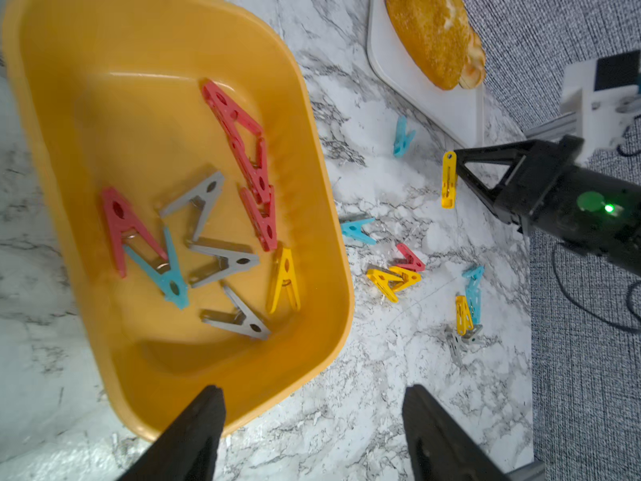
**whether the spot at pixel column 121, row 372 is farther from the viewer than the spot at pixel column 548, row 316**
No.

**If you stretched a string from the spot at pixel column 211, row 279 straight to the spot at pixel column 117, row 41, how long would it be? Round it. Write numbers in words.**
Sixteen centimetres.

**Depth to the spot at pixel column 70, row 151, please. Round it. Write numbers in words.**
Sixteen centimetres.

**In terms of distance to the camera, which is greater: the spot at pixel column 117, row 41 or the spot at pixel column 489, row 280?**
The spot at pixel column 489, row 280.

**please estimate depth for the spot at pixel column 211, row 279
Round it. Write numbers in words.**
Twenty centimetres.

